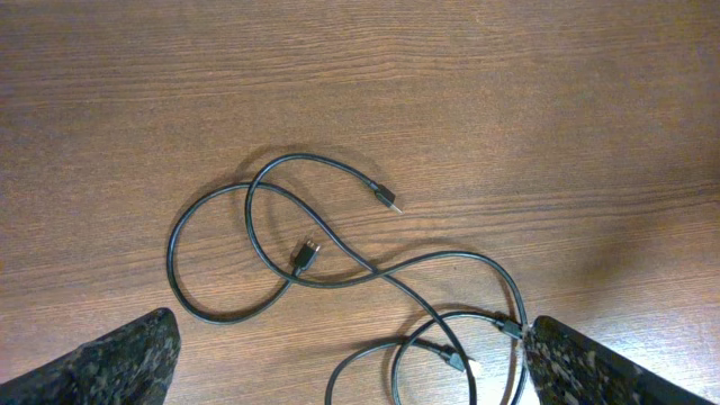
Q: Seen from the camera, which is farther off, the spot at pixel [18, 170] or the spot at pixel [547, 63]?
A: spot at pixel [547, 63]
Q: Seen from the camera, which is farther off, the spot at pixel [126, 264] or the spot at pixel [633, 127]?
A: spot at pixel [633, 127]
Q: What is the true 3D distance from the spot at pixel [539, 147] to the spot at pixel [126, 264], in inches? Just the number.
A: 16.3
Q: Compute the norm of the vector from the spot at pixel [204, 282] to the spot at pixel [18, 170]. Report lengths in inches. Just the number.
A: 7.7
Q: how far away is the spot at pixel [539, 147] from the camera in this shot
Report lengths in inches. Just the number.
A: 14.7
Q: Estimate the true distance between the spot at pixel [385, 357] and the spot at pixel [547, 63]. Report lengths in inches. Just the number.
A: 13.4
